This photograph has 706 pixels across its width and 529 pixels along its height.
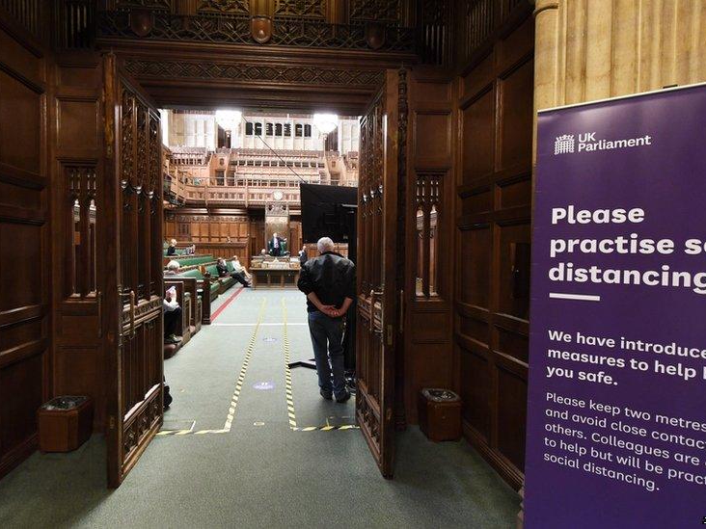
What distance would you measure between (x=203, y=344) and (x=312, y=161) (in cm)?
1632

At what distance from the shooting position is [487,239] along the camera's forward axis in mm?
2774

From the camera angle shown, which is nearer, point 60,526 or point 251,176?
point 60,526

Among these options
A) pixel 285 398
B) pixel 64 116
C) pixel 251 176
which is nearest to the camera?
pixel 64 116

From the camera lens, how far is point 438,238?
3221mm

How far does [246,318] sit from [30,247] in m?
5.31

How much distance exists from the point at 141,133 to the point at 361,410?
109 inches

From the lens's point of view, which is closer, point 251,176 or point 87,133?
point 87,133

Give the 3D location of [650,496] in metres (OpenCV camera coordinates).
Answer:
(0.89, 0.70, 1.29)

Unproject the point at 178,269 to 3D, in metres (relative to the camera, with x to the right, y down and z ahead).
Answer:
(-3.17, 0.09, 6.76)

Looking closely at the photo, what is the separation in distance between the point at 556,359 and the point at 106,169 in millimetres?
2441

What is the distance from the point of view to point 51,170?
104 inches

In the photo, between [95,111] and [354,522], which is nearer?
[354,522]

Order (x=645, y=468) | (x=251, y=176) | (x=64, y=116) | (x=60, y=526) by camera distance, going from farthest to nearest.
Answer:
(x=251, y=176) > (x=64, y=116) > (x=60, y=526) > (x=645, y=468)

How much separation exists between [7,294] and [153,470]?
4.87 ft

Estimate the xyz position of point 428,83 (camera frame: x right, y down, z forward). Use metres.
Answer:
(0.58, -1.43, 3.17)

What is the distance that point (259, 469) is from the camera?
99.5 inches

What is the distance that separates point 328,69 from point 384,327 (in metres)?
2.04

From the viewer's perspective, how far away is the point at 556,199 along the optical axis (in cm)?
143

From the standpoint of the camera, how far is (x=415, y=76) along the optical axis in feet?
10.3

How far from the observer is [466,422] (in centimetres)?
303

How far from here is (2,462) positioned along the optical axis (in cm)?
220

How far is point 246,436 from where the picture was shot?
2982 millimetres
